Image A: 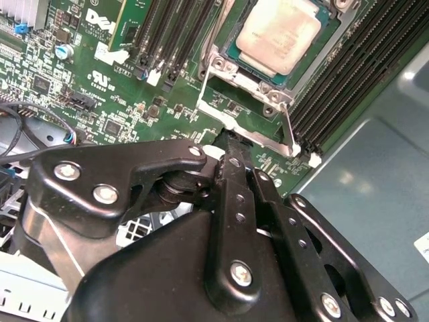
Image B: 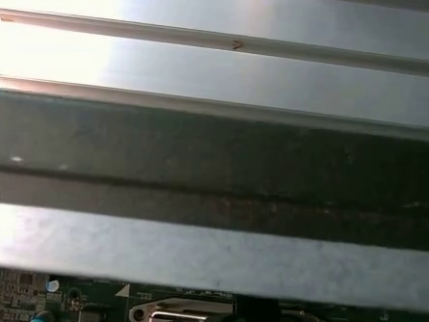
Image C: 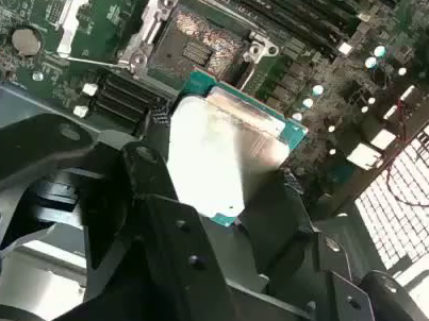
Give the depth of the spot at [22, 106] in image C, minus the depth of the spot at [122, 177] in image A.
23.6cm

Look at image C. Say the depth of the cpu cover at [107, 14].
~29.7cm

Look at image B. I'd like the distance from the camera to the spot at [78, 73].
~22.0cm

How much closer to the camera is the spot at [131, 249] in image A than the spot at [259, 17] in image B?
15.8cm

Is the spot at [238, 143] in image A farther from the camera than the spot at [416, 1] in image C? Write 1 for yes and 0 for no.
0

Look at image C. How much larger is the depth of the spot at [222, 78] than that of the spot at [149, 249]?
~24.1cm

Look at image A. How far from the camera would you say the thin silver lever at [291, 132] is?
~19.6cm

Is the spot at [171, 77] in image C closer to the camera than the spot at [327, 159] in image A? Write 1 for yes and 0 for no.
0

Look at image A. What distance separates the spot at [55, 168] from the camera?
~6.8cm

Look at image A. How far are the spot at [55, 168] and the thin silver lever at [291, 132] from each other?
~16.3cm

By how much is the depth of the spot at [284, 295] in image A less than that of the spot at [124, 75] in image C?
25.0cm

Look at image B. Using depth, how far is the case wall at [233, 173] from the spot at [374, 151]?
~1.5cm

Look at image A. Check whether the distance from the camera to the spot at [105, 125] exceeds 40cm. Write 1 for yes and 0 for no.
0

